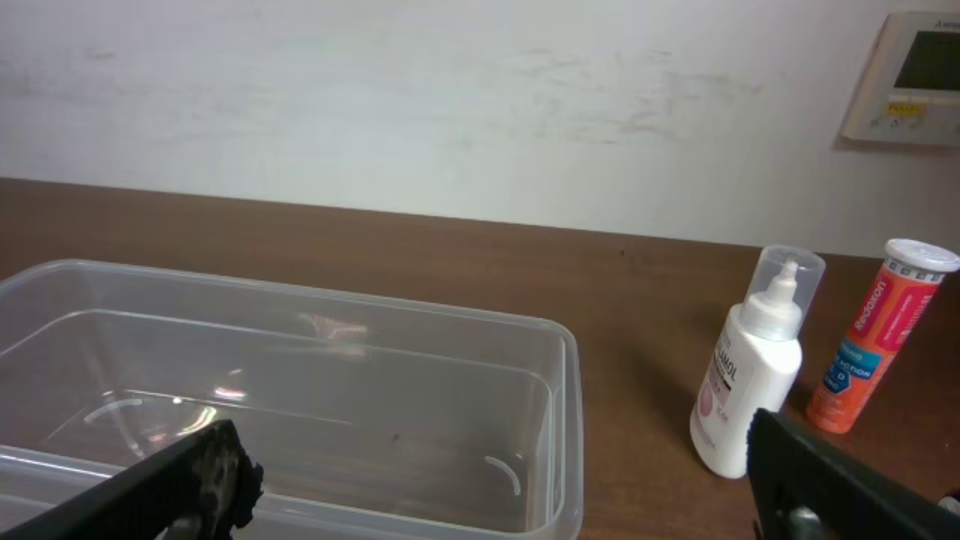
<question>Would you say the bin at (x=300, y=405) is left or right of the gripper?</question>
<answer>Left</answer>
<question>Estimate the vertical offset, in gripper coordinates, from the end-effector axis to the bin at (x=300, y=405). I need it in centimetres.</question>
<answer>Down: 14.4 centimetres</answer>
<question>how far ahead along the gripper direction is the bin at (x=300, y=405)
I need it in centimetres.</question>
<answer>18.1 centimetres</answer>
